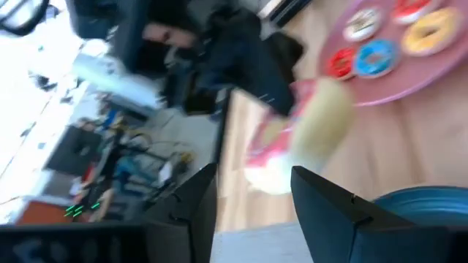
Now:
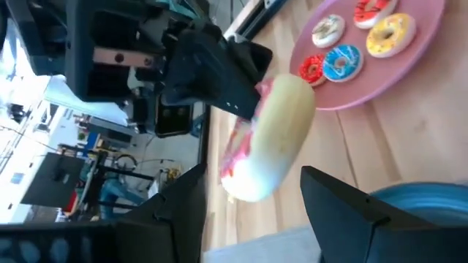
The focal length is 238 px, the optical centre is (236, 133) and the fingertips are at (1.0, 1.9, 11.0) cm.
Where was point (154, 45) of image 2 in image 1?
[197, 25]
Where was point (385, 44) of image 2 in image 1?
[425, 42]
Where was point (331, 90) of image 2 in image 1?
[360, 85]
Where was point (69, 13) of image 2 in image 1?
out of view
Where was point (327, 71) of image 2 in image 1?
[358, 66]
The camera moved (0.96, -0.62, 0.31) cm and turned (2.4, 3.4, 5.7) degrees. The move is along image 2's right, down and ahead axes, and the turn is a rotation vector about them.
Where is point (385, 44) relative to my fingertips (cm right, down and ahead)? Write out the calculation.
Same point in image 1: (425, 42)
Lens distortion: small
Without the rotation = (425, 42) rotated by (-2.4, -3.4, -5.7) degrees = (392, 40)
Parallax in x = 392 - 385 = 7 px, too small to triangulate
Depth ≈ 26.1 cm
Right of the camera ≈ 16.7 cm
Down from the camera ≈ -10.0 cm
Offset = (right, down, depth) - fingertips = (16.7, -10.0, 26.1) - (1.0, 1.9, 11.0) = (15.7, -11.9, 15.1) cm
Would the fingertips close on that exact spot? no
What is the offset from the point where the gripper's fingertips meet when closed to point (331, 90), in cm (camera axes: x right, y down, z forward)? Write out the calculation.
Same point in image 1: (360, 85)
Lens distortion: small
Without the rotation = (360, 85) rotated by (-2.4, -3.4, -5.7) degrees = (337, 86)
Parallax in x = 337 - 331 = 6 px, too small to triangulate
Depth ≈ 32.3 cm
Right of the camera ≈ 13.1 cm
Down from the camera ≈ -6.0 cm
Offset = (right, down, depth) - fingertips = (13.1, -6.0, 32.3) - (1.0, 1.9, 11.0) = (12.1, -7.9, 21.3) cm
Would the fingertips close on that exact spot? no
